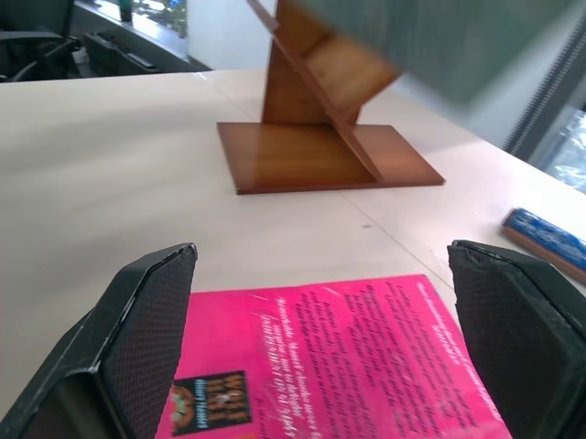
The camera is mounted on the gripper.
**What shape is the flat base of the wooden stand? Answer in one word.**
Rectangular

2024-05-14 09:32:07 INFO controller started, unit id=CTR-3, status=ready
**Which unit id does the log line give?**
CTR-3

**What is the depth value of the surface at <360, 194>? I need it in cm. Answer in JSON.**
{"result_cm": 42.3}

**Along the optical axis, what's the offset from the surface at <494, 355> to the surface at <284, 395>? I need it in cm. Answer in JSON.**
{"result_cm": 13.3}

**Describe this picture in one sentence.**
Two black gripper fingers are over a bright pink item covered in printed text on a pale table, with a brown wooden stand and a blue-topped eraser-like object further back.

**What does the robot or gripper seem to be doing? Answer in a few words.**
Reaching for the pink item

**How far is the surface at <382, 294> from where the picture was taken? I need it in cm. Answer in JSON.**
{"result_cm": 28.3}

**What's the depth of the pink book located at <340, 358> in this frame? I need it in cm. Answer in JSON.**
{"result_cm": 23.2}

